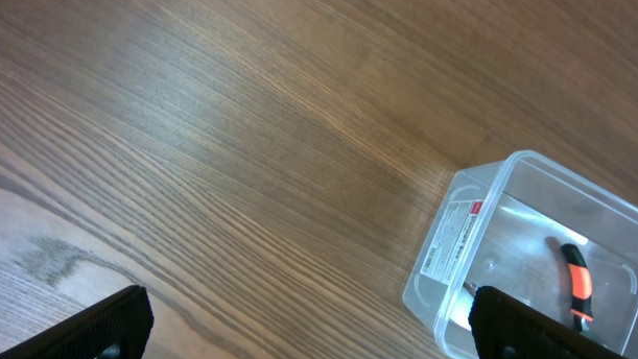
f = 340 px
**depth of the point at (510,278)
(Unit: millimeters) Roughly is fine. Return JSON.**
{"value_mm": 385}

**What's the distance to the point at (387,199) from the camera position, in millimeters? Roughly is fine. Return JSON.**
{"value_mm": 365}

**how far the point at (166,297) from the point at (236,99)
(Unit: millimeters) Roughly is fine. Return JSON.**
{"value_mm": 206}

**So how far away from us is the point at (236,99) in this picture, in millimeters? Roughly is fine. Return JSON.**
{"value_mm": 341}

